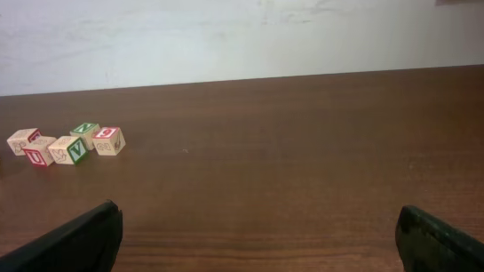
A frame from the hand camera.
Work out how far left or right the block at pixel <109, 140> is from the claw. Looks like 21.6 centimetres to the left.
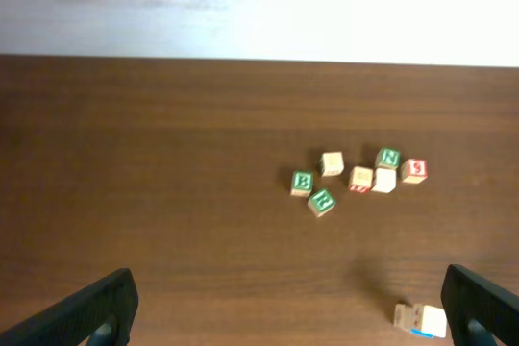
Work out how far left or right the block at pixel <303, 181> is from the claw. Looks like 1.6 centimetres to the right.
